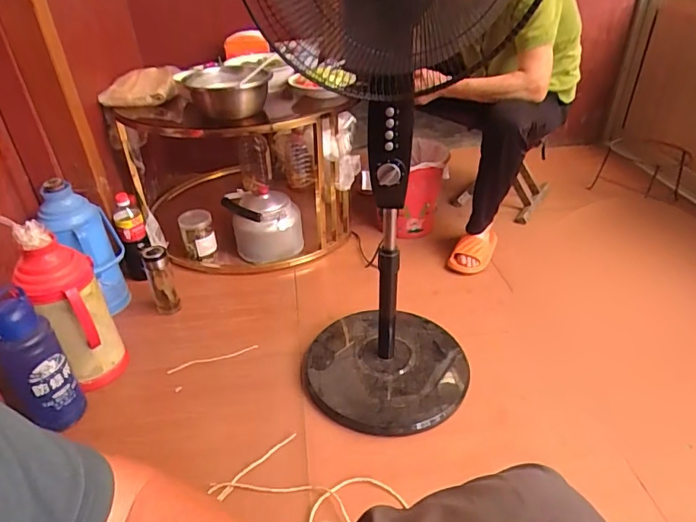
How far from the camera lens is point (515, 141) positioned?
118.4 cm

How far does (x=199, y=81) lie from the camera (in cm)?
112.9

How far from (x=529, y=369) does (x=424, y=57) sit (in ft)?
2.599

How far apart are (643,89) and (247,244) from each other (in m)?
1.539

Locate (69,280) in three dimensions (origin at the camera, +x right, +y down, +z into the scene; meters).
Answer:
(-0.551, 0.039, 0.941)

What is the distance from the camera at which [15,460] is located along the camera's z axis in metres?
0.246

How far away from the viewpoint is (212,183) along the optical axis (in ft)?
5.880

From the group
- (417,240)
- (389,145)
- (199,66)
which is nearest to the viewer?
(389,145)

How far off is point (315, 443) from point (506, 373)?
0.468 m

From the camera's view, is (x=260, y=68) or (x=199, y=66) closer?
(x=260, y=68)

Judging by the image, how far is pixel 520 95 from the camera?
1195 mm

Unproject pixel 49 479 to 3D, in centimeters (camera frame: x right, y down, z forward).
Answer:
(-16.2, 11.8, 25.7)

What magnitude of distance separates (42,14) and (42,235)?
465 mm

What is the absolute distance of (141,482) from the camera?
0.998 feet

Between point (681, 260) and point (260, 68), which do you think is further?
point (681, 260)

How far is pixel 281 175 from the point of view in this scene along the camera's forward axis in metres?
1.913

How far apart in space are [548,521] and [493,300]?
0.994 m

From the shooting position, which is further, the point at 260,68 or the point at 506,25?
the point at 260,68

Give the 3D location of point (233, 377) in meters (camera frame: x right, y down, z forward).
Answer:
(-0.267, 0.271, 1.123)

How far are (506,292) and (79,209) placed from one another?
3.662ft

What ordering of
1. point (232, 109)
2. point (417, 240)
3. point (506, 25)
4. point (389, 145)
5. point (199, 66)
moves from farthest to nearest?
point (417, 240), point (199, 66), point (232, 109), point (389, 145), point (506, 25)

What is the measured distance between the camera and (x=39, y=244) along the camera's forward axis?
2.987ft

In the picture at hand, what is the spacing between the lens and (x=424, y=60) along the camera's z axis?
61.0 cm
